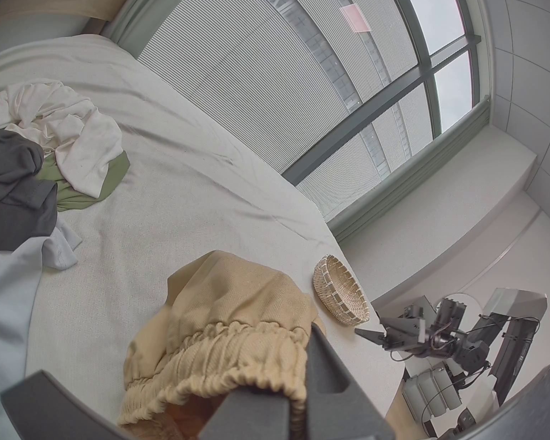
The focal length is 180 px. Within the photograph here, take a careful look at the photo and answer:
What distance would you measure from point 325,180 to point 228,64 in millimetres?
1144

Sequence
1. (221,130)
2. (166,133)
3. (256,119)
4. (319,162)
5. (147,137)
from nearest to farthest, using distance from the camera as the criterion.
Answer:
(147,137) → (166,133) → (221,130) → (256,119) → (319,162)

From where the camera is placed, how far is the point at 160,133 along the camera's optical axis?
44.9cm

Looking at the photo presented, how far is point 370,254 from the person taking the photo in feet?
6.004

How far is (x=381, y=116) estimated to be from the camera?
4.058ft

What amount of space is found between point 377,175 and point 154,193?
1868 millimetres

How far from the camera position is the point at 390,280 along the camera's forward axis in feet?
5.309

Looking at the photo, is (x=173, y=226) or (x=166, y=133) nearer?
(x=173, y=226)

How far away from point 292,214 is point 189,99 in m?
0.924

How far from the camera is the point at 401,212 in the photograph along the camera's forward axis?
1771 mm

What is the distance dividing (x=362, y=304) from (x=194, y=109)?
1.165 meters

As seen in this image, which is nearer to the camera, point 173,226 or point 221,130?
point 173,226

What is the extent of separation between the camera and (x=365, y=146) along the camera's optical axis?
140.6 cm

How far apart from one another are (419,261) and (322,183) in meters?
1.263

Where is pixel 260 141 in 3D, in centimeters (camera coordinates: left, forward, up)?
(10.7, 128.9, 56.8)

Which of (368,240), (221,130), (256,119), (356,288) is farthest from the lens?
(368,240)

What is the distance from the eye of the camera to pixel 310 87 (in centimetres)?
110.4

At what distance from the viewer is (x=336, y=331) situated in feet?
1.541

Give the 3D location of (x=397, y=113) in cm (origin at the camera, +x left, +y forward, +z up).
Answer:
(-101.8, 124.3, 91.9)

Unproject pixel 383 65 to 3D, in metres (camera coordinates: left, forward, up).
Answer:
(-0.810, 1.032, 1.220)

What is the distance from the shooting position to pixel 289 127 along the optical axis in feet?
4.186

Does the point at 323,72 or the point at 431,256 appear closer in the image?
the point at 323,72

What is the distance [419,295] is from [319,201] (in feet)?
5.760
